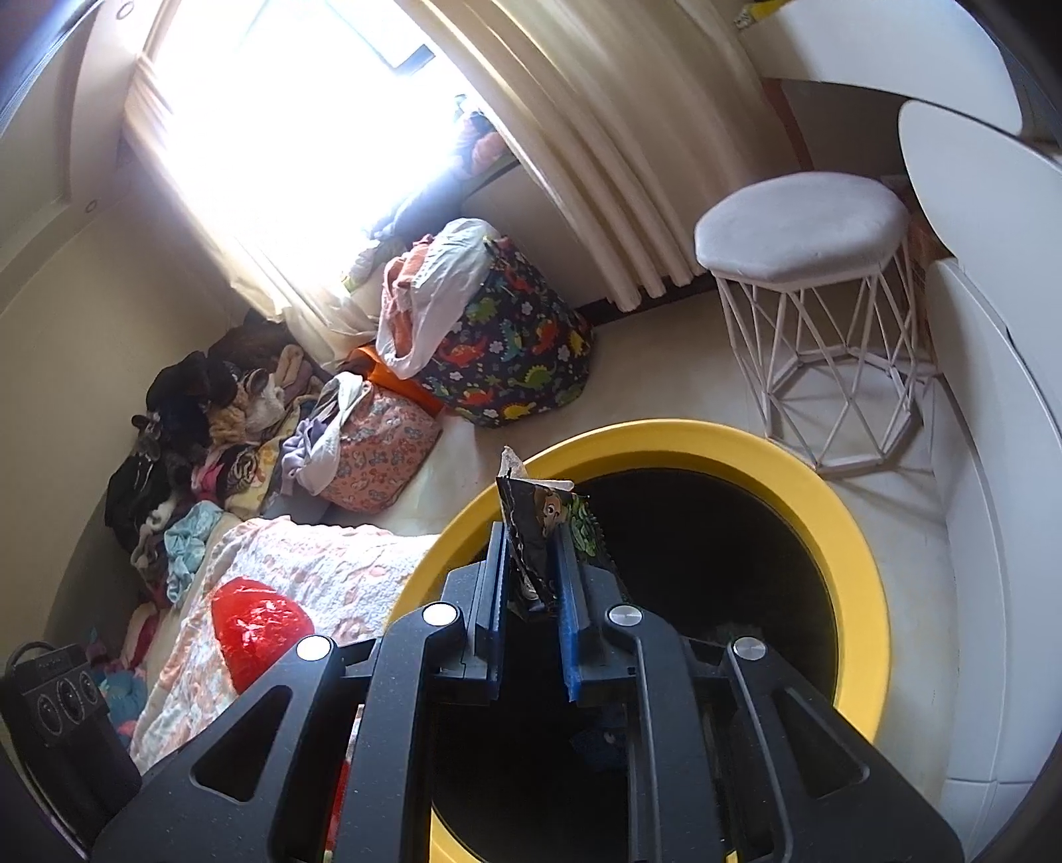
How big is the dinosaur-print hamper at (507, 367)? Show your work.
Actual span ≈ 48.8 cm
Endpoints: (477, 424), (549, 288)
Apparent span = √((549 − 477)² + (424 − 288)²) = 154 px
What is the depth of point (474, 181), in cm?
111.3
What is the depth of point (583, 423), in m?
1.123
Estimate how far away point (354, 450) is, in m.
1.354
